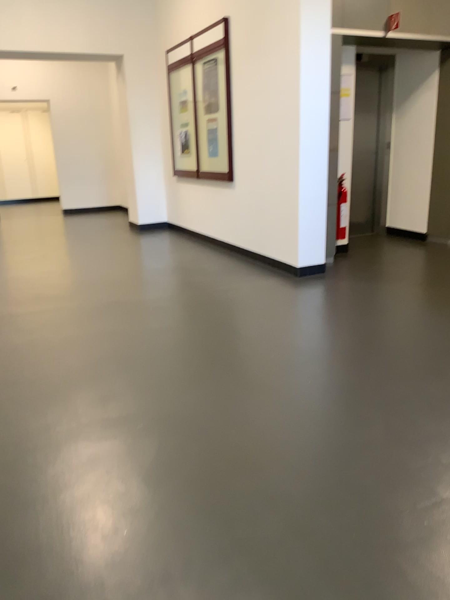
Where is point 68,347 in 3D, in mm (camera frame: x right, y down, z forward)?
(-984, 337, 3152)

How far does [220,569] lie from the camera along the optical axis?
4.69ft

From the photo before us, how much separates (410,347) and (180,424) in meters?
1.51

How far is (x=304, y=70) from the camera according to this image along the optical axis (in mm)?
4109

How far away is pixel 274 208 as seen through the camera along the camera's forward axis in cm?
472

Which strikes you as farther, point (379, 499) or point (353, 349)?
point (353, 349)

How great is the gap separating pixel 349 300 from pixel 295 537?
8.34ft

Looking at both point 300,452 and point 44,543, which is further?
point 300,452

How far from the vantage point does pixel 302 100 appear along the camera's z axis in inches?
164

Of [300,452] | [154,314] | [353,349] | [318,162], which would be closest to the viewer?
[300,452]

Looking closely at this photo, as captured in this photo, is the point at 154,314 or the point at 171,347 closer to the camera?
the point at 171,347

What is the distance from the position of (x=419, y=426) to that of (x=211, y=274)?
9.55 feet

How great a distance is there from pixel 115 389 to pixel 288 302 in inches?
68.1

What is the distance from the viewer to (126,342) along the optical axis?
126 inches

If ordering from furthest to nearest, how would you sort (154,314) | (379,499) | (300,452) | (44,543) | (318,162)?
(318,162), (154,314), (300,452), (379,499), (44,543)

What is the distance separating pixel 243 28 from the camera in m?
4.69

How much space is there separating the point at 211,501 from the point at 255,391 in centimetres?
84

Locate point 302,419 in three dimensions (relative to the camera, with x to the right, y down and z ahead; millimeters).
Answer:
(347, 559, 2217)

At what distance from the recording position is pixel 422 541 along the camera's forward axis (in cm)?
151

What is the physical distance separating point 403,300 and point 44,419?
8.93ft

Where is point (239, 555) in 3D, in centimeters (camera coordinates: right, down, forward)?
(4, 78, 148)

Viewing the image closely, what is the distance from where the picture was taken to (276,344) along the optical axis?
3.08m

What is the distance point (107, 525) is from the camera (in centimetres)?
162
